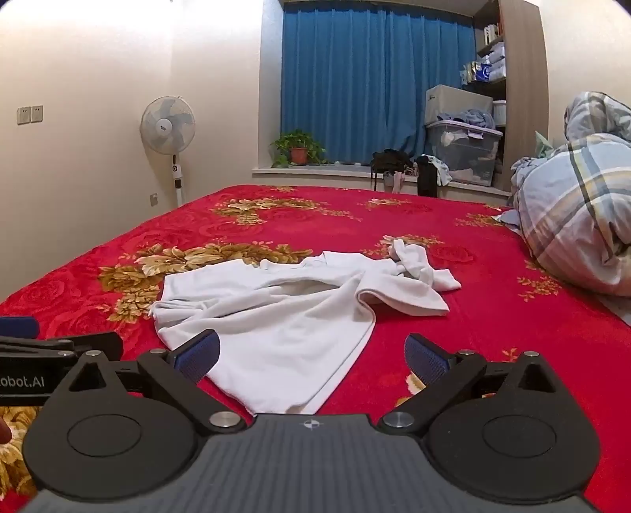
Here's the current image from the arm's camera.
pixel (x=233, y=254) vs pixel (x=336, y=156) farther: pixel (x=336, y=156)
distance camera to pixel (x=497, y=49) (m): 1.50
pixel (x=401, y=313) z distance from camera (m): 0.47
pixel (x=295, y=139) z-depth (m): 2.26
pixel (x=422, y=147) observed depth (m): 2.39
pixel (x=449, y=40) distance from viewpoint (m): 1.92
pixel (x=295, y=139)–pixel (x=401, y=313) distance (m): 2.12
